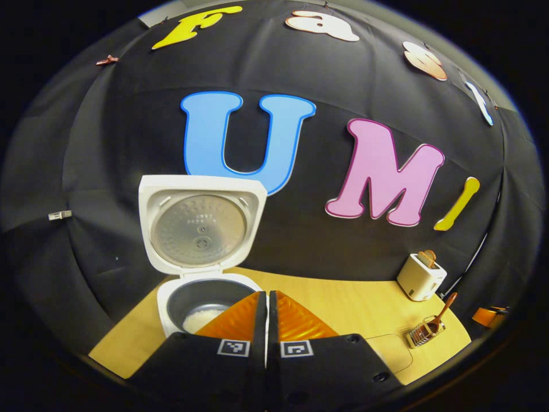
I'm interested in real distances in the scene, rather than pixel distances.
The distance of the point at (235,275) from the point at (337,266) is about thirty-eight centimetres.
The range from the camera to the point at (291,111) is thirty-eight centimetres.
Seen from the camera, of the point at (337,266) and the point at (235,275) the further one is the point at (337,266).
The distance between the lens and the point at (331,289) is sixty-one centimetres.
The camera is separated from the point at (281,236) by fifty-four centimetres.
The image puts the point at (127,248) at a depth of fifty-three centimetres.
The estimated depth of the point at (359,87) from the camera is thirty-four centimetres.
The distance of the point at (127,248) from the point at (281,236) is about sixty centimetres.
